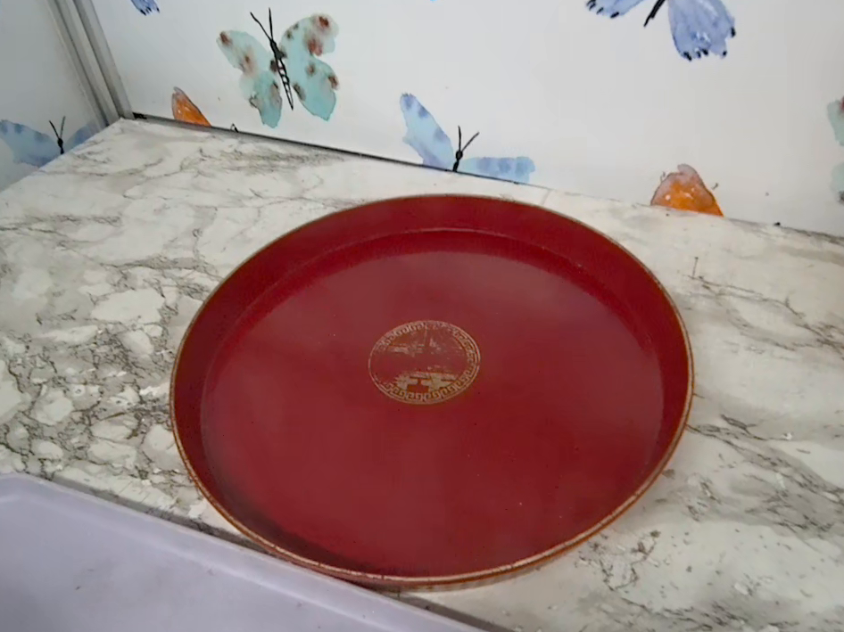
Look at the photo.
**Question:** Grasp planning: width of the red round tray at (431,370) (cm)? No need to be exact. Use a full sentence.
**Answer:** The estimated width of the red round tray at (431,370) is 29 cm.

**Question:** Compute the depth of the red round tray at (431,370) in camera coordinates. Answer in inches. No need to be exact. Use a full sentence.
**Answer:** Looking through the camera, the red round tray at (431,370) is about 15 in away.

